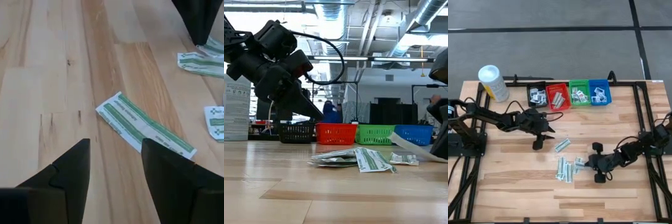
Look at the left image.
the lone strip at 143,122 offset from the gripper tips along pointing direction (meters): 0.08
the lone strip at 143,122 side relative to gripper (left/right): right
